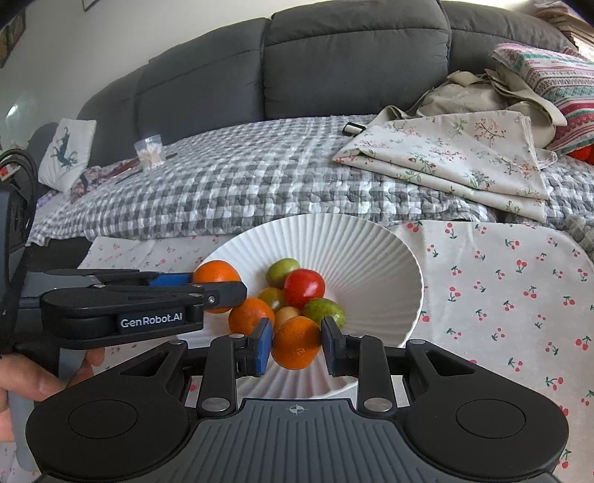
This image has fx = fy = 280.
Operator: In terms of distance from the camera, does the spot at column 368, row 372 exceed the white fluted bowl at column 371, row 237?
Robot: No
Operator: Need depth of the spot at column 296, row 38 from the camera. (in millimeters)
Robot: 670 millimeters
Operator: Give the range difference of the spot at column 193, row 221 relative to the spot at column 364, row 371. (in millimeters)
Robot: 325 millimeters
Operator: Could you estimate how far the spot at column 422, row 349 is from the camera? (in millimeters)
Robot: 82 millimeters
